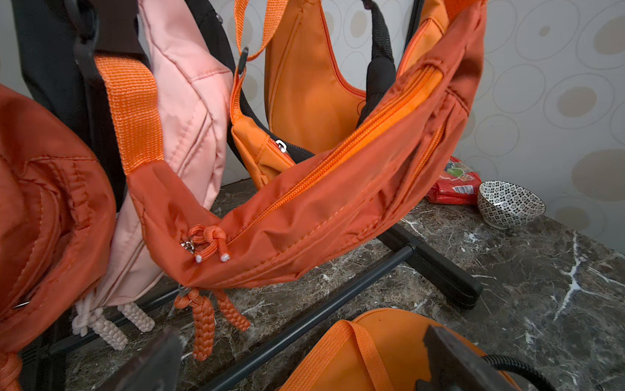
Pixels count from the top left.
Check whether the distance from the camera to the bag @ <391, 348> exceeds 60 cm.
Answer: no
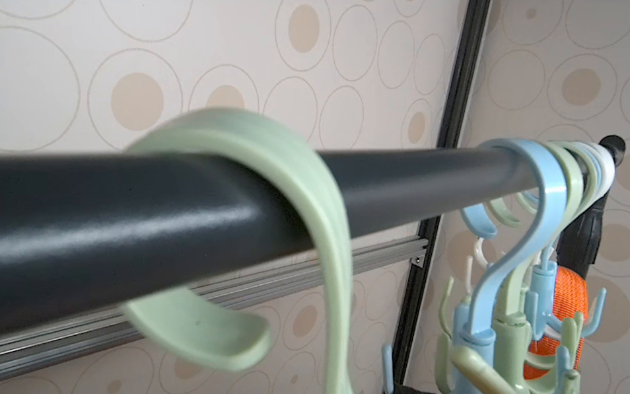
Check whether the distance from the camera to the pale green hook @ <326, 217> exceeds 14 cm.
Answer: no
